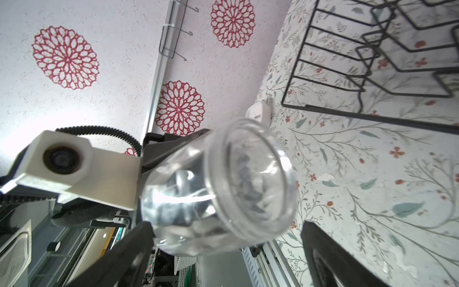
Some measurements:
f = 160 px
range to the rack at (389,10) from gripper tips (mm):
399
